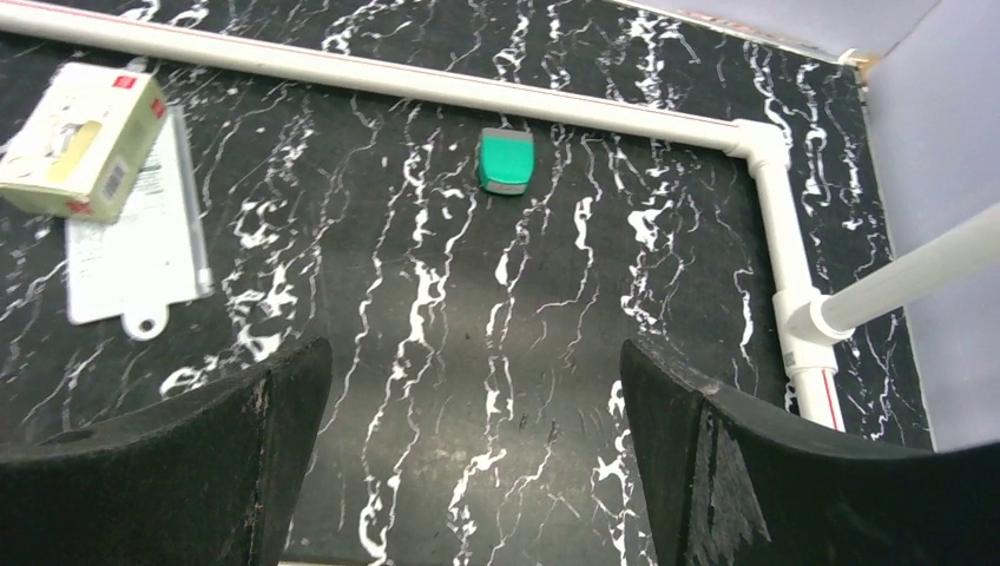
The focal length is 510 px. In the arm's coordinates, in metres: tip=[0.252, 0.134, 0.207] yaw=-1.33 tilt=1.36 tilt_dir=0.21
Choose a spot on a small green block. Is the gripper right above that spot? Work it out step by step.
Small green block: pixel (505, 146)
Going straight down, the gripper lands at: (445, 460)
Offset right in the picture ≈ 0.037 m
Offset up in the picture ≈ 0.239 m
Picture right, in the arm's axes = (cos(yaw), sin(yaw)) = (cos(-1.33), sin(-1.33)) = (0.238, -0.971)
Picture up, in the arm's axes = (-sin(yaw), cos(yaw)) = (0.971, 0.238)
Move = offset right * picture right + offset up * picture up = 0.037 * (0.238, -0.971) + 0.239 * (0.971, 0.238) = (0.241, 0.021) m
Target = tip + move = (0.252, 0.134) + (0.241, 0.021) = (0.493, 0.155) m
Length of the move = sqrt(0.241^2 + 0.021^2) = 0.242 m
Lined up (within 0.02 m)? 0.242 >= 0.02, so no
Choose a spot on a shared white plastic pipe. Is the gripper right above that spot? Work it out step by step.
Shared white plastic pipe: pixel (751, 140)
Going straight down, the gripper lands at: (445, 460)
Offset right in the picture ≈ 0.262 m
Offset up in the picture ≈ 0.273 m
Picture right, in the arm's axes = (cos(yaw), sin(yaw)) = (cos(-1.33), sin(-1.33)) = (0.238, -0.971)
Picture up, in the arm's axes = (-sin(yaw), cos(yaw)) = (0.971, 0.238)
Move = offset right * picture right + offset up * picture up = 0.262 * (0.238, -0.971) + 0.273 * (0.971, 0.238) = (0.327, -0.189) m
Target = tip + move = (0.252, 0.134) + (0.327, -0.189) = (0.579, -0.055) m
Length of the move = sqrt(0.327^2 + (-0.189)^2) = 0.378 m
Lined up (within 0.02 m)? 0.378 >= 0.02, so no
